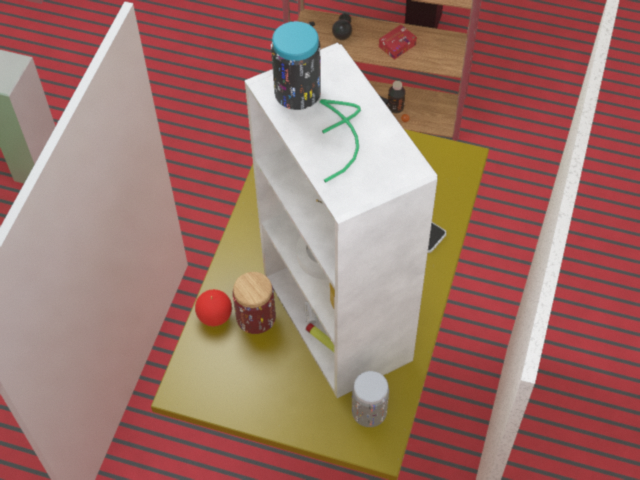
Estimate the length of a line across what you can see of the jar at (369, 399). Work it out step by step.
Physical size ≈ 6.6 cm
Edges: (352, 399), (387, 399)
Size in the image = 387 - 352 = 35 px
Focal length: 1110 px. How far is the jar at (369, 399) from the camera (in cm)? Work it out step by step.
Distance = focal length × physical size / size in the image = 1110 × 6.6 / 35 = 209.3 cm
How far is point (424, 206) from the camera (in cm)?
178.8
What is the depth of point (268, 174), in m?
2.003
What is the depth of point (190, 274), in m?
3.472
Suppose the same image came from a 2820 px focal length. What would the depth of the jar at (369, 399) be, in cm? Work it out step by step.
Distance = focal length × physical size / size in the image = 2820 × 6.6 / 35 = 531.8 cm
